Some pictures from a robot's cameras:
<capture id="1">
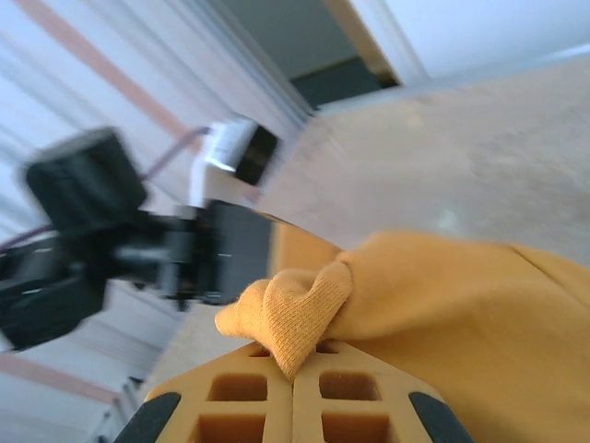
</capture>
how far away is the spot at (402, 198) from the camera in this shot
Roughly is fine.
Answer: 52 cm
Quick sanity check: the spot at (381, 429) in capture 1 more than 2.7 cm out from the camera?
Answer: yes
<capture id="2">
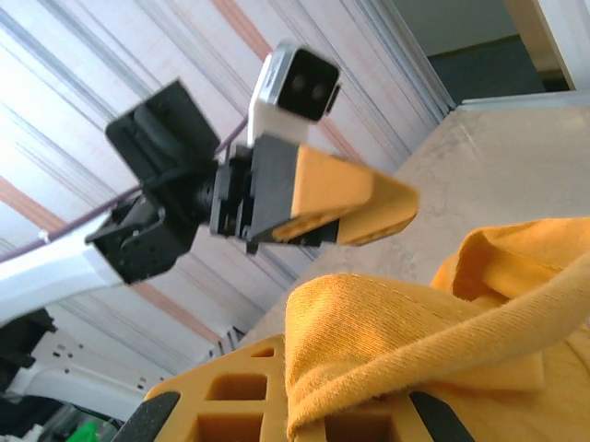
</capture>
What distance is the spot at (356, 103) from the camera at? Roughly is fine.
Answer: 81 cm
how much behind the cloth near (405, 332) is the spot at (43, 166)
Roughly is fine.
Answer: 58 cm
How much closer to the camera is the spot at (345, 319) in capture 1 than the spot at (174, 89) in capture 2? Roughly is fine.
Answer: 17 cm
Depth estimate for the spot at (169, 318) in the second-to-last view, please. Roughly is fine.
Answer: 78 cm
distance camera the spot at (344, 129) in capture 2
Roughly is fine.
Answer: 82 cm
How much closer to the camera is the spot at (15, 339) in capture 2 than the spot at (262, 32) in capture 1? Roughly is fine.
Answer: 271 cm
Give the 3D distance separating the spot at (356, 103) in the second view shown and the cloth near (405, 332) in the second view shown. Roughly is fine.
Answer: 80 cm
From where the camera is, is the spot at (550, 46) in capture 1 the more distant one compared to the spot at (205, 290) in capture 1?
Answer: yes
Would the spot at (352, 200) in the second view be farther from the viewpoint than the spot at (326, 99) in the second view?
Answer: no
